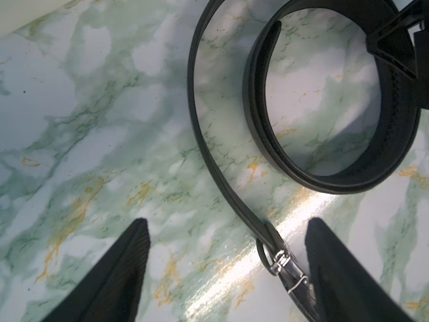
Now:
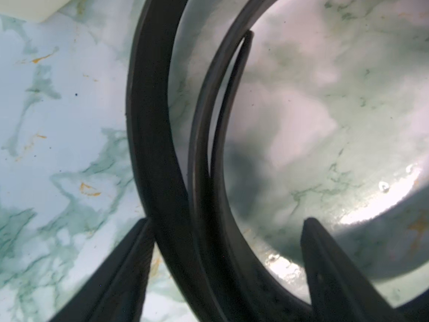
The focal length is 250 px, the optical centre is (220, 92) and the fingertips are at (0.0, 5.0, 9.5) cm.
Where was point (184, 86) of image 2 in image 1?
[110, 85]
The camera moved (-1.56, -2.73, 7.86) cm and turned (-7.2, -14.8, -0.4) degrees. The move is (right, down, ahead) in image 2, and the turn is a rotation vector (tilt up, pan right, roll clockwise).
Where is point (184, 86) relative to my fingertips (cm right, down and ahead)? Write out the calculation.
Match in image 1: (110, 85)
Lens distortion: small
With the camera's turn undone = (110, 85) rotated by (7.2, 14.8, 0.4) degrees = (180, 54)
Parallax in y = 54 - 86 = -32 px
Pixels from centre = 54 - 92 = -38 px
Depth = (focal length * move down - pixels from centre * move ahead) / parallax = (250 * (-2.73) - (-38) * 7.86) / (-32) = (-682.5 - (-298.68)) / (-32) = -383.82 / (-32) = 12.0 cm
Right of the camera = (x - centre x) * depth / focal length = (184 - 220) * 12.0 / 250 = -1.7 cm
Down from the camera = (y - centre y) * depth / focal length = (86 - 92) * 12.0 / 250 = -0.3 cm
From the fingertips = (right, down, depth) - fingertips = (-1.7, -0.3, 12.0) - (0.0, 5.0, 9.5) = (-1.7, -5.3, 2.5) cm
Between the fingers? no
